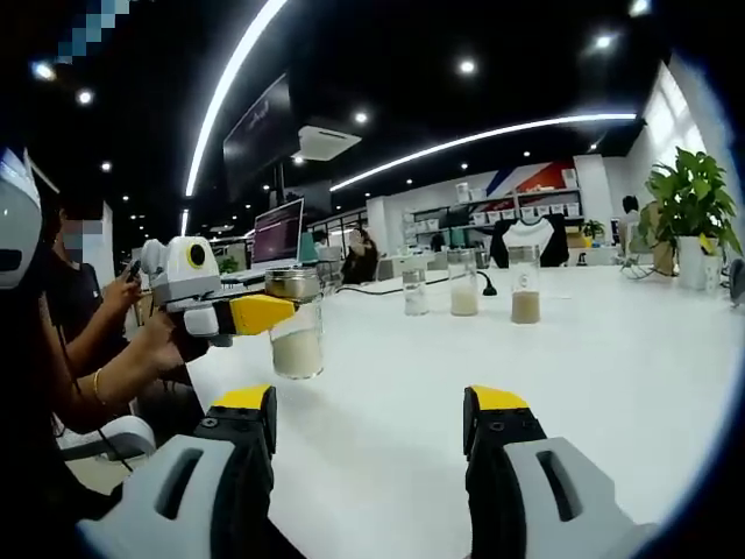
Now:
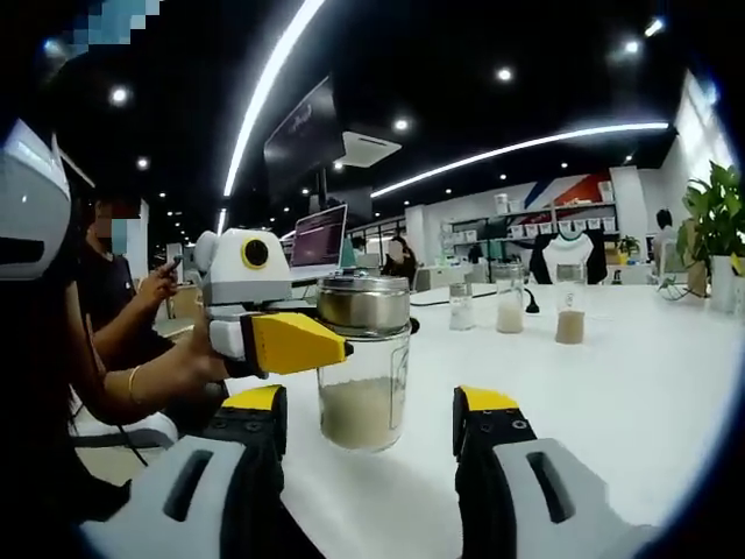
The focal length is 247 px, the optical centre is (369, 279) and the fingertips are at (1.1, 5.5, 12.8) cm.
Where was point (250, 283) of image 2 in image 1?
[195, 280]
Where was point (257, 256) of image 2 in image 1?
[199, 258]
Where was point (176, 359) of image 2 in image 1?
[131, 354]
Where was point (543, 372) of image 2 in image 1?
[496, 351]
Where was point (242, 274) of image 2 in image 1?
[188, 273]
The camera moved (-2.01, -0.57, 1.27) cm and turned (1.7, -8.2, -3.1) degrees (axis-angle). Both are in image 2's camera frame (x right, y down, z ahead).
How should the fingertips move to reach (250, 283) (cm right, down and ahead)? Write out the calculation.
In image 1: (195, 280)
Lens distortion: too large to triangulate
Depth by eye: about 18.0 cm
Right of the camera: about -9.4 cm
Down from the camera: about 0.3 cm
Offset = (right, down, depth) - fingertips = (-9.4, 0.3, 18.0) - (1.1, 5.5, 12.8) = (-10.5, -5.2, 5.2) cm
Would the fingertips close on that exact spot? no
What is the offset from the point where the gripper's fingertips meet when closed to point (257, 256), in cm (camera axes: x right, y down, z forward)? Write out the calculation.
In image 1: (199, 258)
Lens distortion: too large to triangulate
Depth by eye: about 18.7 cm
Right of the camera: about -9.2 cm
Down from the camera: about -1.9 cm
Offset = (right, down, depth) - fingertips = (-9.2, -1.9, 18.7) - (1.1, 5.5, 12.8) = (-10.3, -7.4, 5.9) cm
Would the fingertips close on that exact spot? no
